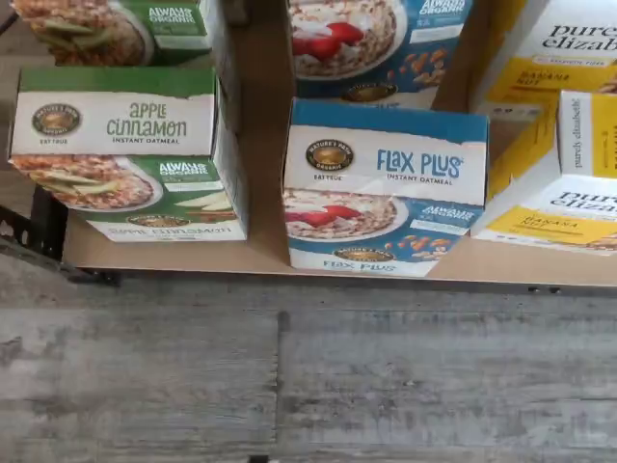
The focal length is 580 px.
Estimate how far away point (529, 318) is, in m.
0.61
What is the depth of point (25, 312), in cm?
61.8
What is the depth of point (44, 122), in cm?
35.9
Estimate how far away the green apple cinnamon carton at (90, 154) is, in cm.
36.0
